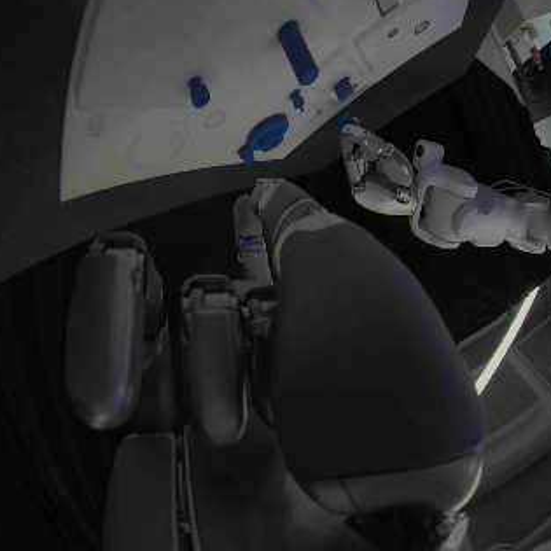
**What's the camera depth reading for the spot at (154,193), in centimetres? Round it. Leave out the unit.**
30

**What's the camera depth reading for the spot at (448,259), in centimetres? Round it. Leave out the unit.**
96

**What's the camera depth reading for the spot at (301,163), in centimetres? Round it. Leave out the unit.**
61

